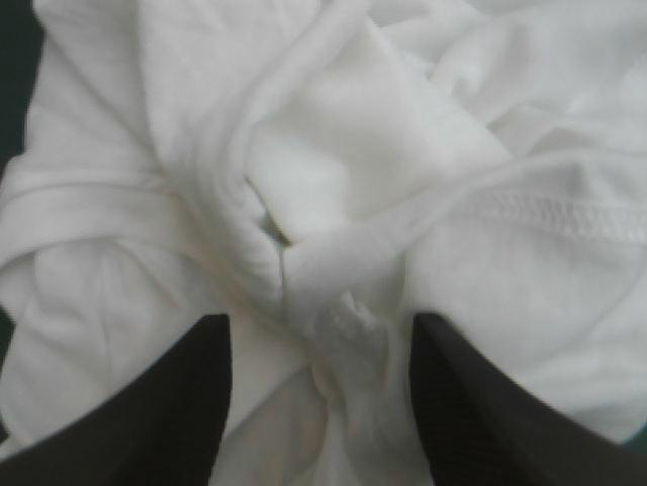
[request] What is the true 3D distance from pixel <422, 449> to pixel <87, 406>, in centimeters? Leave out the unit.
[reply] 9.9
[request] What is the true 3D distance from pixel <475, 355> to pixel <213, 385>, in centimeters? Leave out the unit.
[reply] 5.2
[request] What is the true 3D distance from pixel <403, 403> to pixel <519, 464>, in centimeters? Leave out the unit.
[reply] 6.0
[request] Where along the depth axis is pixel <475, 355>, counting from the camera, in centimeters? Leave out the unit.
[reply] 9.5
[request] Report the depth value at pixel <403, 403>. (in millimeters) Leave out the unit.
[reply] 121
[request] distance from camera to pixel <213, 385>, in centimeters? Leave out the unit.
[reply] 10.2
